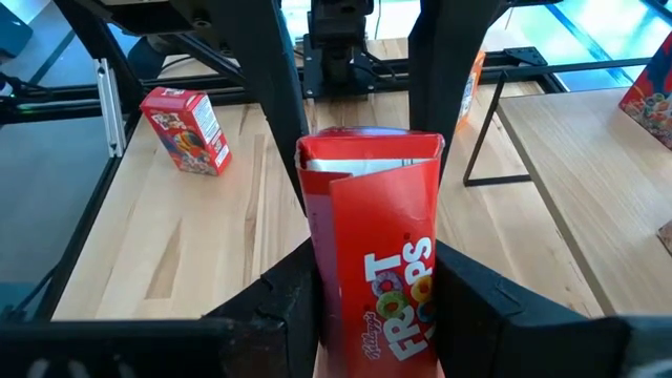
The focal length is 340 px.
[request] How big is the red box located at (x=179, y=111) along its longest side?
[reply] 5.3 in
